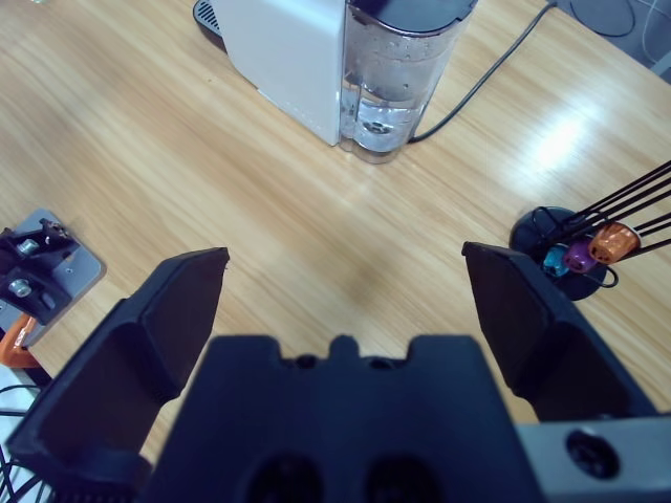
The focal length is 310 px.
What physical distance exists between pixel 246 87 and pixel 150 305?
0.404 metres

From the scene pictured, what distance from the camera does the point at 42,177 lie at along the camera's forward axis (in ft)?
1.147

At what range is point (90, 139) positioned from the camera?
1.197 ft

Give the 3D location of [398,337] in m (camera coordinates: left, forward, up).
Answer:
(-0.058, 0.326, -0.076)

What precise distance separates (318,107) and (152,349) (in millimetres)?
318

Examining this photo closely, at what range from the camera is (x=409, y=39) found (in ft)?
0.710

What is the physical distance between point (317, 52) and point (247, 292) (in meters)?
0.234

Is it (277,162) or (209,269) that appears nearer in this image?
(209,269)

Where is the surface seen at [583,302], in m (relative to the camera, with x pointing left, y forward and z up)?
(-0.268, 0.346, -0.041)

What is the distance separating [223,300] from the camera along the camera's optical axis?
12.83 inches

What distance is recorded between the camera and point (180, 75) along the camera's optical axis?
0.394 meters

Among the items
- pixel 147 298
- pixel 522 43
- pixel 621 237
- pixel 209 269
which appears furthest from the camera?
pixel 522 43

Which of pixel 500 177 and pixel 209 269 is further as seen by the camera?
pixel 500 177

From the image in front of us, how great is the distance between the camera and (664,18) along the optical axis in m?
1.548

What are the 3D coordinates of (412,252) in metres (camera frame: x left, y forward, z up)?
(-0.077, 0.351, 0.015)

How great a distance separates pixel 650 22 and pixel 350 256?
2378mm

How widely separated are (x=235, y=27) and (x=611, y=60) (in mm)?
520

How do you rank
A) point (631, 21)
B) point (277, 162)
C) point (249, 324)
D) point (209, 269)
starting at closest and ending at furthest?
point (209, 269)
point (249, 324)
point (277, 162)
point (631, 21)

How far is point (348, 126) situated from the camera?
0.336 metres

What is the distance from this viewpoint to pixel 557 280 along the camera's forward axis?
33.3cm

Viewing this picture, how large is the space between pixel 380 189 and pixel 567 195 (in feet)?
0.758

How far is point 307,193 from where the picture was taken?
1.188ft

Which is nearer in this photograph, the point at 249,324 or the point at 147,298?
the point at 147,298
